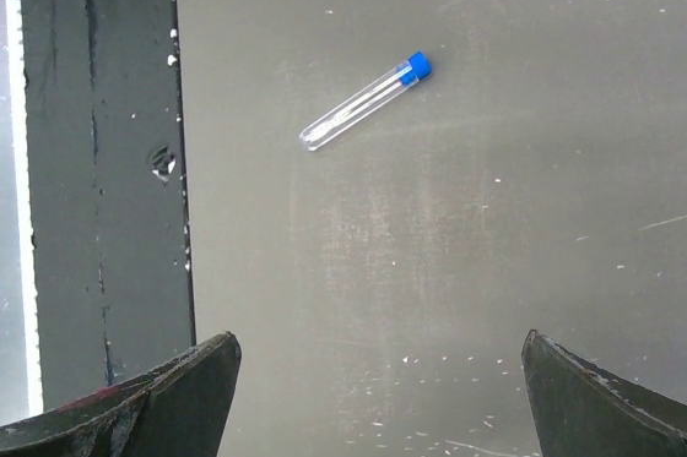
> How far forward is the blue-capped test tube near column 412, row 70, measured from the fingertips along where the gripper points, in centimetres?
17.7
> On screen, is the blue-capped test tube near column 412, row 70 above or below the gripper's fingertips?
above
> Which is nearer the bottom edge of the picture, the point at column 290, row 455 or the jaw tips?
the point at column 290, row 455
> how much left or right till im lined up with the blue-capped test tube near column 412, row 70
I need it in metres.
right 0.015
